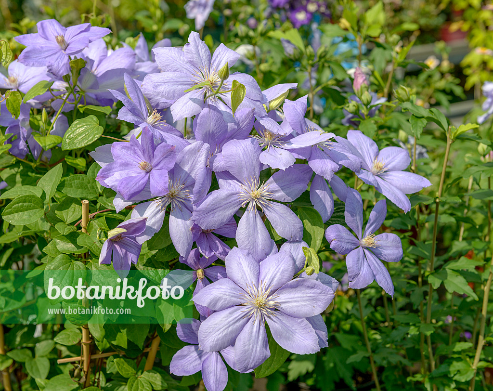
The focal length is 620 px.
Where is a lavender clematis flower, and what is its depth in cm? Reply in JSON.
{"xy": [261, 307], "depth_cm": 75.1}
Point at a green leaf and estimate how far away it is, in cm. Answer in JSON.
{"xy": [272, 358], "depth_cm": 77.9}
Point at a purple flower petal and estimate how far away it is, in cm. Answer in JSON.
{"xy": [293, 334], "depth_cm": 74.2}
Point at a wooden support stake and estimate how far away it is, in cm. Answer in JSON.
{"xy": [84, 327], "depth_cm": 89.3}
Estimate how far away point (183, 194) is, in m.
0.770
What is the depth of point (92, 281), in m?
0.804
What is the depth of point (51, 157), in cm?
94.8
